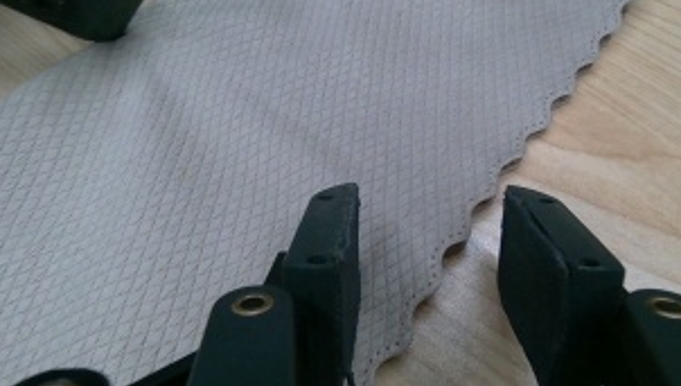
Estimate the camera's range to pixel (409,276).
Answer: 9.4 cm.
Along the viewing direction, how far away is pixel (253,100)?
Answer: 12.8 cm.
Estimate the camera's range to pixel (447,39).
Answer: 14.5 cm.
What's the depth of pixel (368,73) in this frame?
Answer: 13.3 cm.
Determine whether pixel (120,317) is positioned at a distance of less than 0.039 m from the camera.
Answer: No.
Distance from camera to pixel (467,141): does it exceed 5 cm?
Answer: Yes.
